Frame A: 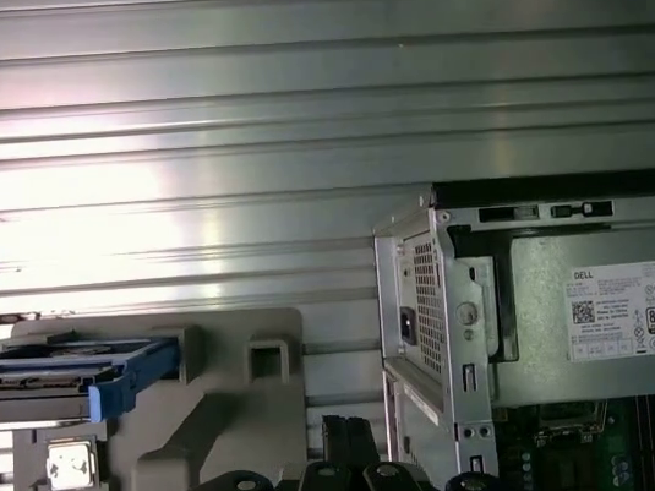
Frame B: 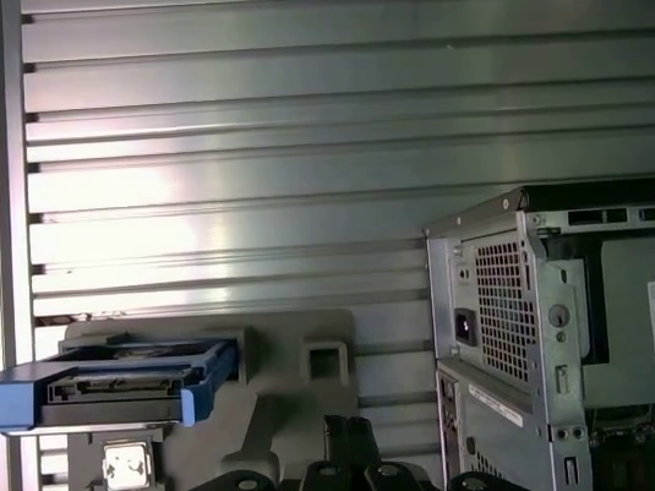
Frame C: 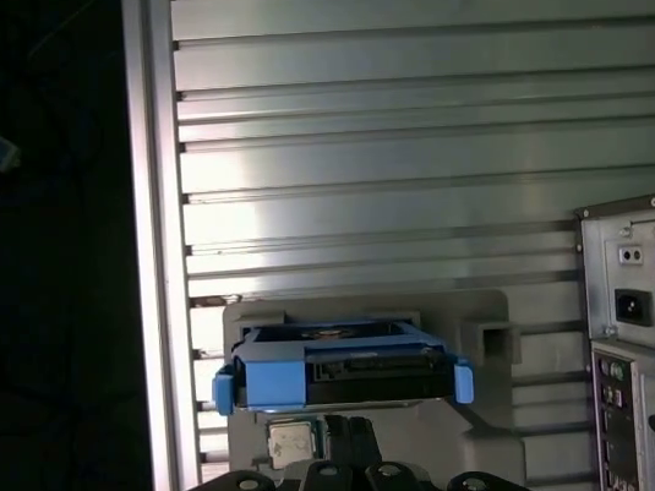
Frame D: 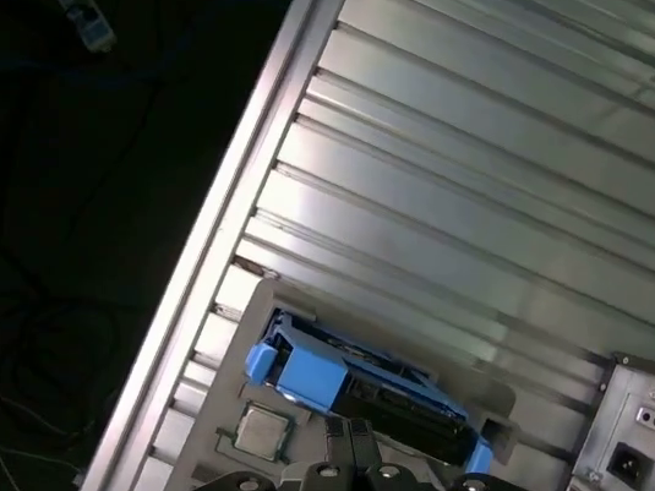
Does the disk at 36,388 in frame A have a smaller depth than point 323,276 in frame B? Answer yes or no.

yes

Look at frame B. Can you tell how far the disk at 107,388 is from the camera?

21.2 centimeters

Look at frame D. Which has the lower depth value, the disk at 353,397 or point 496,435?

the disk at 353,397

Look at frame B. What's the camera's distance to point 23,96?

37.3 centimeters

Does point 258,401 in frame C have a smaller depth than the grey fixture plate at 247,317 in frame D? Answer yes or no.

yes

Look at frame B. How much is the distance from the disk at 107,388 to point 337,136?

25.1 centimeters

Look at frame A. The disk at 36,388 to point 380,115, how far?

29.8 centimeters

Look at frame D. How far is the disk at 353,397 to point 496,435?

18.1 centimeters

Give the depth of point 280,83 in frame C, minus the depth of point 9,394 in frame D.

-77.2 centimeters

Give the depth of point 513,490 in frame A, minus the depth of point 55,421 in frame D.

-104.9 centimeters

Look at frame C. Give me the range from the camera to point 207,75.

37.3 centimeters

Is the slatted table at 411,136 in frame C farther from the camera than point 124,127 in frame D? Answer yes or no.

no

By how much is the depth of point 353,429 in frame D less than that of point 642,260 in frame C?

18.9 centimeters

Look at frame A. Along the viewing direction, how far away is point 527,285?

22.1 centimeters

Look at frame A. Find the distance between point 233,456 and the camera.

35.8 centimeters

